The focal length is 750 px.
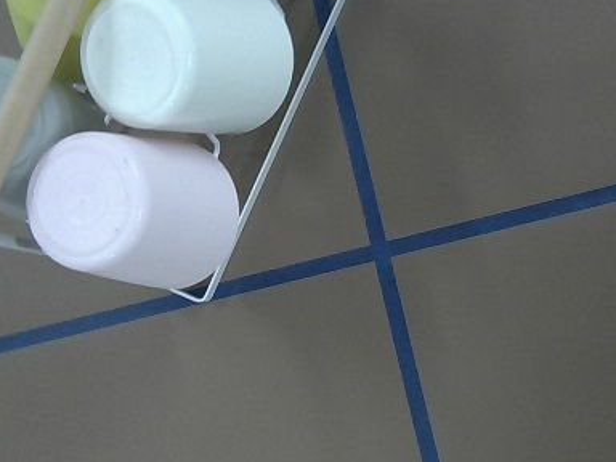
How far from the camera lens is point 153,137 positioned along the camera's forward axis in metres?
0.336

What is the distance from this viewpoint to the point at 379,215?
454 mm

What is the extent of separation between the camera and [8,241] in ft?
1.089

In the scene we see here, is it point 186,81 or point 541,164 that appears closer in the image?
point 186,81

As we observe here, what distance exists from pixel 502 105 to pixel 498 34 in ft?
0.143

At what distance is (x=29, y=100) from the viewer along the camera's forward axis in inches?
12.17

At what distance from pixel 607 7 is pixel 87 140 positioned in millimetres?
319

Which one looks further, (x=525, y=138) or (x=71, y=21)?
(x=525, y=138)

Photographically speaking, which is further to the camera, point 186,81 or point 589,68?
point 589,68

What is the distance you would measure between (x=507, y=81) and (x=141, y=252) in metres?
0.256

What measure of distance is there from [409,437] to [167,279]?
182 millimetres

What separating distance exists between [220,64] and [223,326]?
0.188 m

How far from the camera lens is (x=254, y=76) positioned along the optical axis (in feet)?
1.141

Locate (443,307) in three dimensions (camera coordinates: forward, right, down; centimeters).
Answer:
(44.4, 8.1, 4.6)

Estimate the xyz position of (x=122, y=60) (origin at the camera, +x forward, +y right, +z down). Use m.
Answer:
(0.317, -0.078, -0.071)

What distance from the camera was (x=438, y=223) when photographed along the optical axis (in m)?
0.449

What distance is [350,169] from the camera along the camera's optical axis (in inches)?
18.10

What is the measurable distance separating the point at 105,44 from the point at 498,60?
0.244 m

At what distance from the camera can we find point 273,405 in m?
0.451

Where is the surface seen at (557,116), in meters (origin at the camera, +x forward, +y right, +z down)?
(0.447, 0.149, -0.069)

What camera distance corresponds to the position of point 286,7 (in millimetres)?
473
